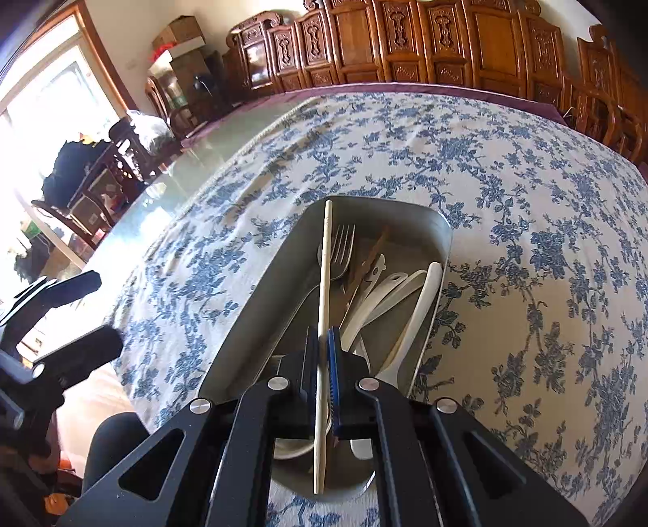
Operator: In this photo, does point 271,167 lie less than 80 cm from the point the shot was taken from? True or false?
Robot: true
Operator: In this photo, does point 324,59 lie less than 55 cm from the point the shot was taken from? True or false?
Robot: false
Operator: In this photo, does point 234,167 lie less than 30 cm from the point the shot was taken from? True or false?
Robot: false
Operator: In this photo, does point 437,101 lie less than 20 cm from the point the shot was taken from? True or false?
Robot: false
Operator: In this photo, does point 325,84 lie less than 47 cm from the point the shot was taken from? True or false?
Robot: false
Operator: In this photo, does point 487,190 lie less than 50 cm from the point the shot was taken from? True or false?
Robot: true
